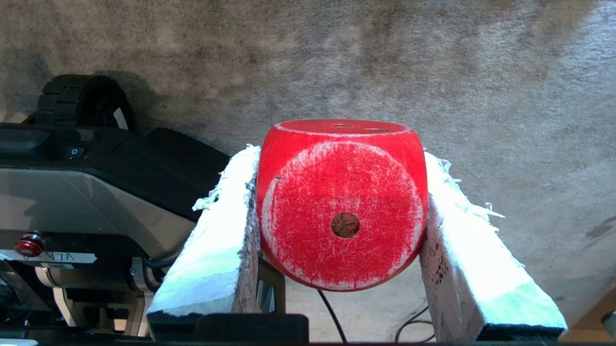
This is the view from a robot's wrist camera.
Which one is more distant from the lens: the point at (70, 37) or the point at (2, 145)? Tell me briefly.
The point at (70, 37).
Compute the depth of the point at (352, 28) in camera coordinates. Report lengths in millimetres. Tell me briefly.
The depth is 464 millimetres.
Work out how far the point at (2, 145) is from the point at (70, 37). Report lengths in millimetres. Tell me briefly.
I'd say 240 millimetres.
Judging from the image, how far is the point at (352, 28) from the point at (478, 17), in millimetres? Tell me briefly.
Close to 173 millimetres.
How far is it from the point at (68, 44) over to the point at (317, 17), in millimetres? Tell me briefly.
The distance is about 376 millimetres.
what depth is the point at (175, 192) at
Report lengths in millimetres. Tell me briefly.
It's 370 millimetres away.
